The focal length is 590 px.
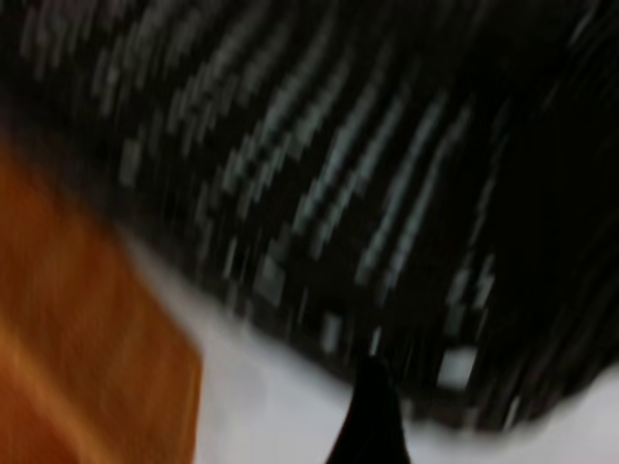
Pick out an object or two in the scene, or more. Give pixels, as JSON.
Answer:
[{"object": "black weave", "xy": [367, 193]}, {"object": "brown basket", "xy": [77, 367]}]

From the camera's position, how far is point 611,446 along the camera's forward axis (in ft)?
0.845
